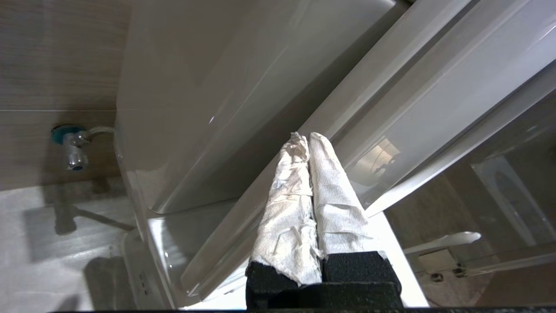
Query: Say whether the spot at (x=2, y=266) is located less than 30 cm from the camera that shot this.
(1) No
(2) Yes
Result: 1
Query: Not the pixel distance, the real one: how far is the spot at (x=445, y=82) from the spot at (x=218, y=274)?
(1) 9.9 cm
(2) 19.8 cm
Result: 2
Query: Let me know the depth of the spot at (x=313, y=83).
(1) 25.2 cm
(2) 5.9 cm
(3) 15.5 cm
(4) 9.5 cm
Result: 3
